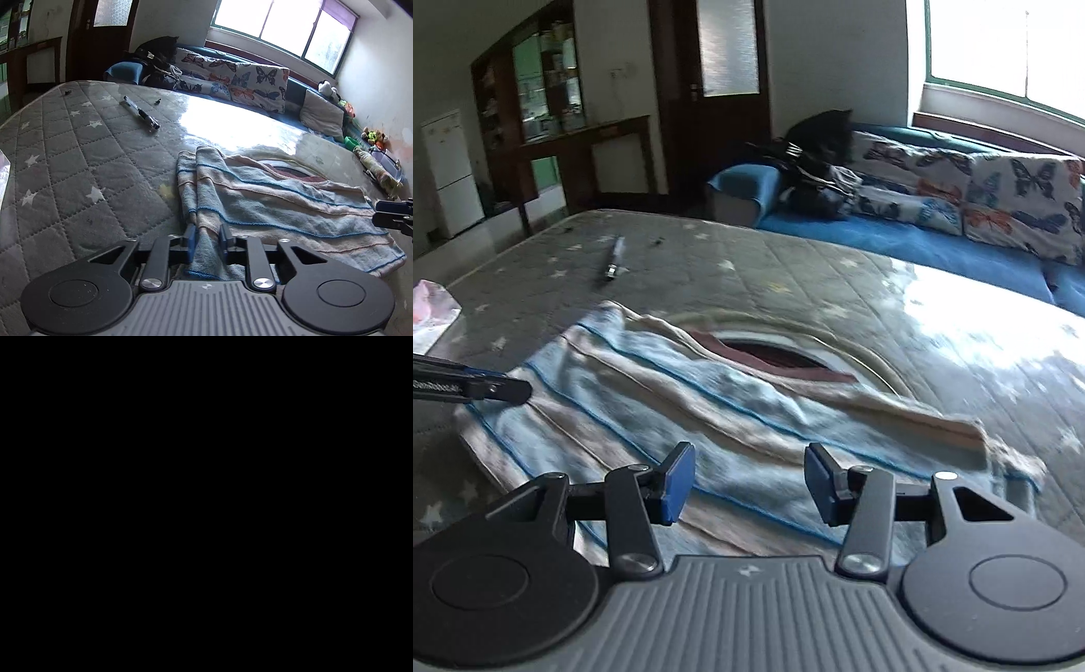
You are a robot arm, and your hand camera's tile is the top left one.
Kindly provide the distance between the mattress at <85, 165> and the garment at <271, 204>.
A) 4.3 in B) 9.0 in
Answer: B) 9.0 in
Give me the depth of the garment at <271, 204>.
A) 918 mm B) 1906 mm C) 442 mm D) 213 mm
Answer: D) 213 mm
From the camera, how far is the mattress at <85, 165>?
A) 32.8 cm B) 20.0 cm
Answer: B) 20.0 cm
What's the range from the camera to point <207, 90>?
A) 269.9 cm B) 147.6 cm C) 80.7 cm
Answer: B) 147.6 cm
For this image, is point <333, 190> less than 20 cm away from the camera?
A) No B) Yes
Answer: A) No
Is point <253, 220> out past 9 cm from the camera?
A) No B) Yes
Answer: B) Yes
